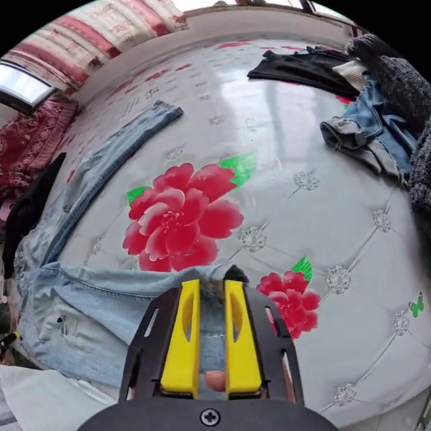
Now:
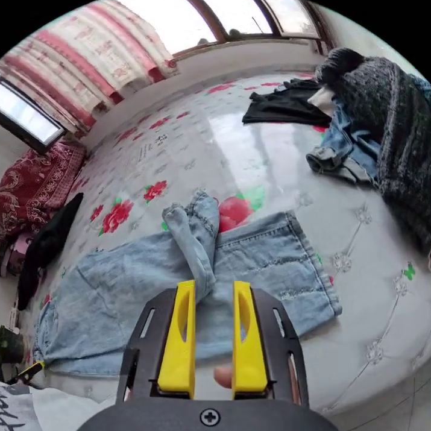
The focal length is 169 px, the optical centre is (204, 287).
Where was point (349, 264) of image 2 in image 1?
[347, 283]
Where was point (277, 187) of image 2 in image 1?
[274, 157]
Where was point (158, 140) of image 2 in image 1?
[148, 93]
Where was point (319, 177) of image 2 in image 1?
[333, 154]
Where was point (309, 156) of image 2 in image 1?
[325, 125]
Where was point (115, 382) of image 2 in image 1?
[82, 363]
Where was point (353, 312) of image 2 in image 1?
[335, 345]
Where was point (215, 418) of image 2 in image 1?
on the gripper
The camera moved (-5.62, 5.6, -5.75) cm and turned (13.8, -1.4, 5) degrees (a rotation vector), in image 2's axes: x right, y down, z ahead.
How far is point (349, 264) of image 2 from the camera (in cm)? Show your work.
Match in image 1: (347, 283)
Lens distortion: too large to triangulate
Estimated depth ≈ 21.9 cm
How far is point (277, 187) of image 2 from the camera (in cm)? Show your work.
Match in image 1: (274, 157)
Lens distortion: too large to triangulate
Estimated depth ≈ 31.1 cm
